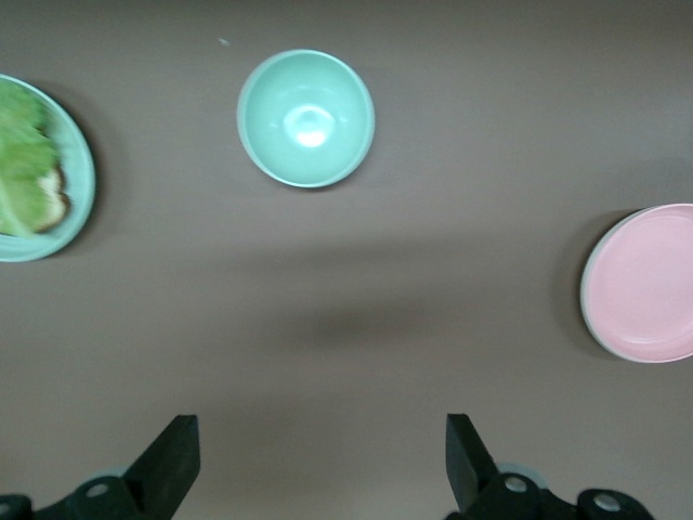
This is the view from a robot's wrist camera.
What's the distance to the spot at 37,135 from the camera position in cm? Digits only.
43.9
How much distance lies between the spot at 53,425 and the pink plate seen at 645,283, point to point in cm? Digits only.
76.9
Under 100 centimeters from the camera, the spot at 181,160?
Yes
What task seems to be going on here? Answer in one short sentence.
A gripper seems to be handling dishes and food on a table, perhaps making a sandwich.
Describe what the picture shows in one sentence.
A grey-brown surface seen from above holds an empty teal bowl, a pink plate on the right and a teal plate with lettuce on bread on the left, with two black gripper fingers at the bottom.
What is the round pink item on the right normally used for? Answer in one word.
Serving
